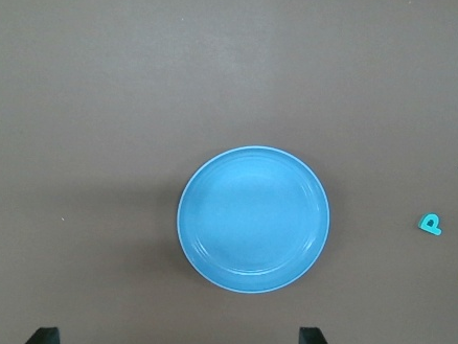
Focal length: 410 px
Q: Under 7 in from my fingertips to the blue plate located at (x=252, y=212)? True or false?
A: False.
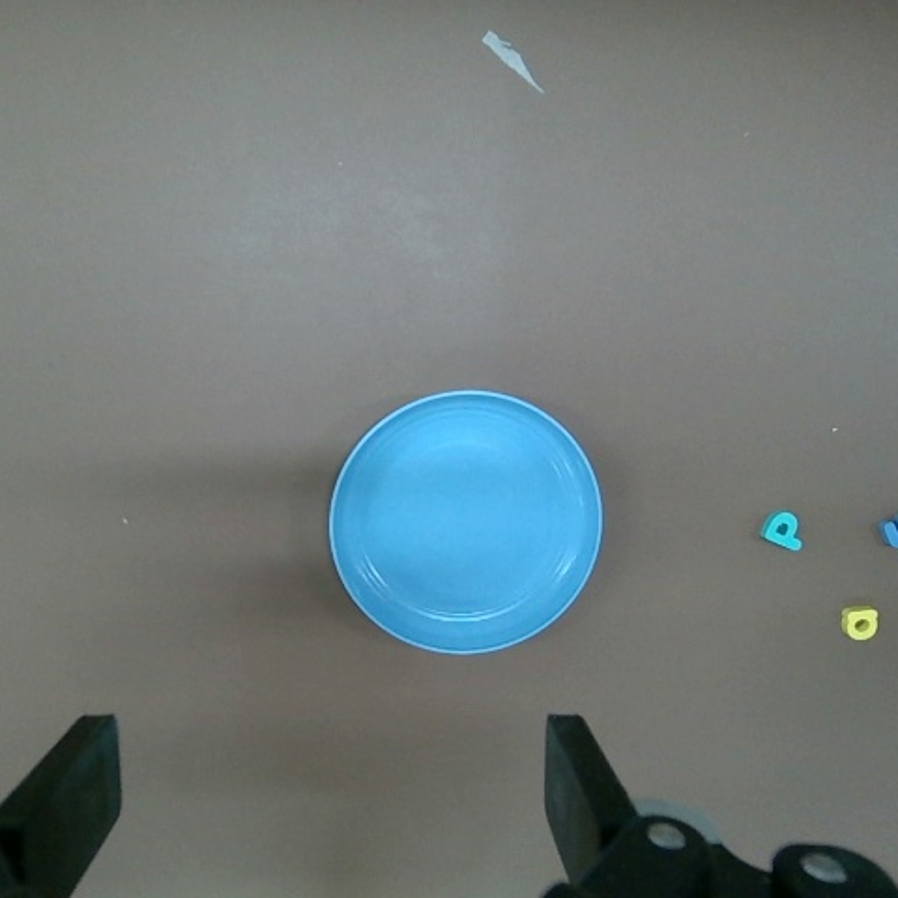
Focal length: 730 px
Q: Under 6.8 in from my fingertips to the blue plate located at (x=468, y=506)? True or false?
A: False.
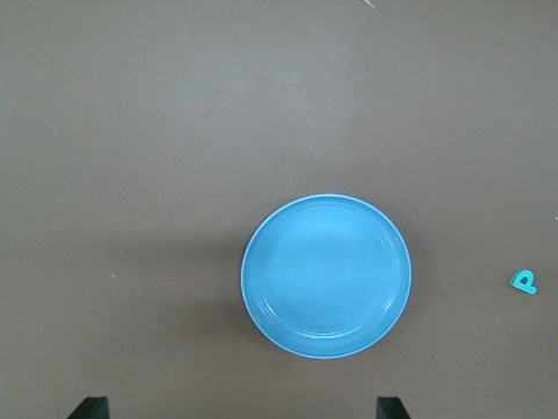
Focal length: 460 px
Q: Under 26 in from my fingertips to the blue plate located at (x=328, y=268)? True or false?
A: True.
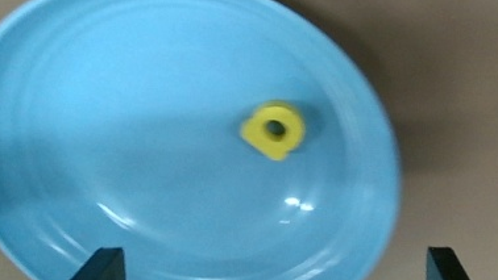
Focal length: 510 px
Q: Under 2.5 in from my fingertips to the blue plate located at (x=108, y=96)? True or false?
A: False.
